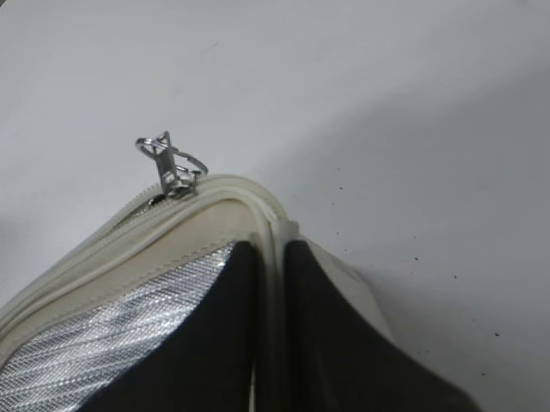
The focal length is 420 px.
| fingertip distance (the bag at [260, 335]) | 2 centimetres. |
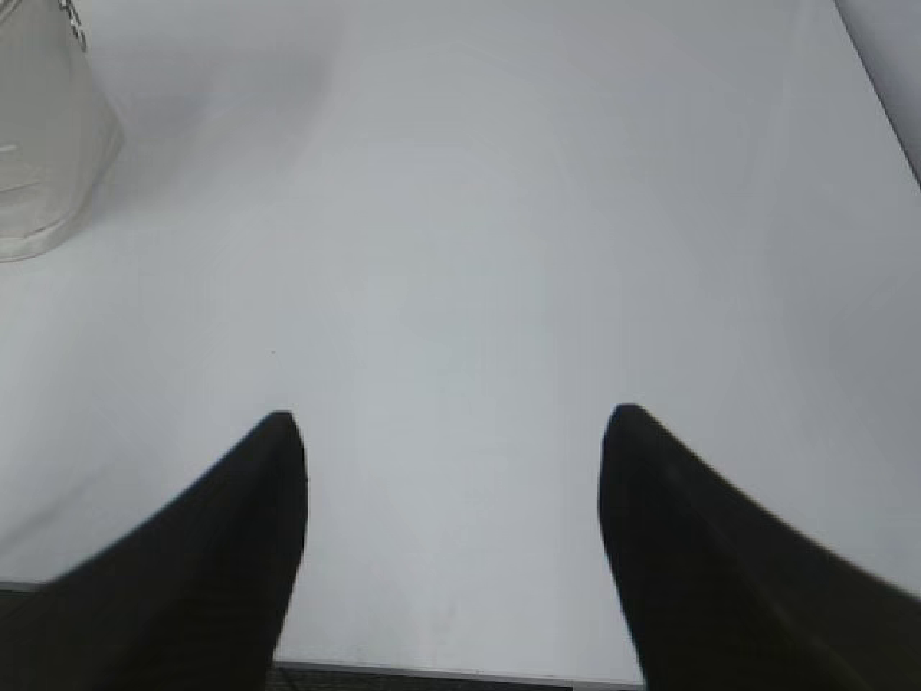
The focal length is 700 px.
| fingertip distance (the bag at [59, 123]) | 31 centimetres. |
